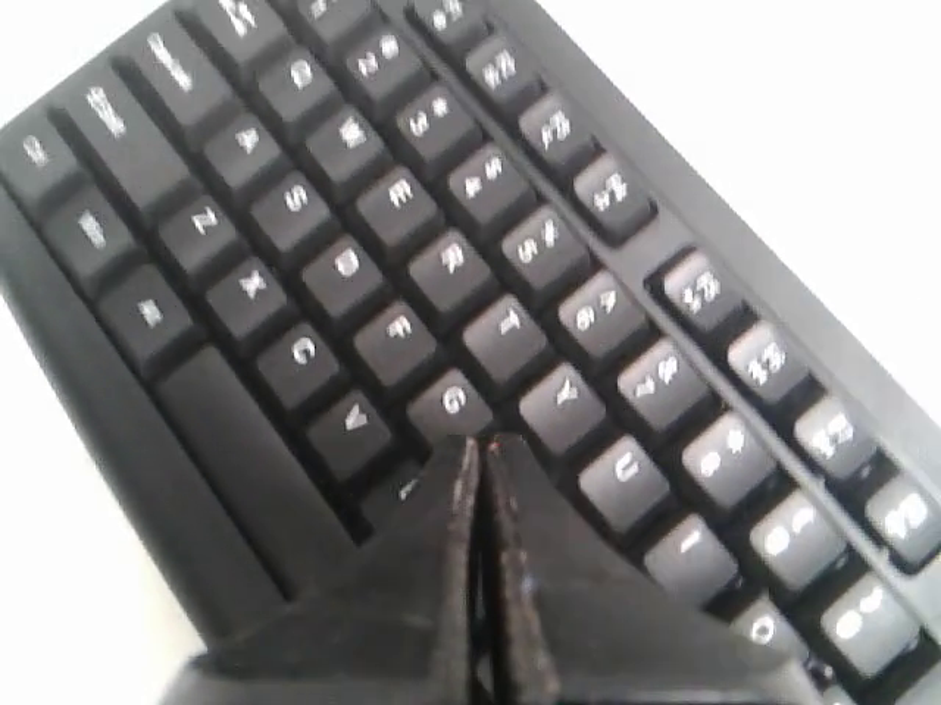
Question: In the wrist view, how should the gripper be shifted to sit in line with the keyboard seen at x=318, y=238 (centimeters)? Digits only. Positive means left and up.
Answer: [3.5, 3.4]

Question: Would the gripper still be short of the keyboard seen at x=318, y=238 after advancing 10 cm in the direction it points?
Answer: No

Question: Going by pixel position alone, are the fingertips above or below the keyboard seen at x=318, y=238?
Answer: Below

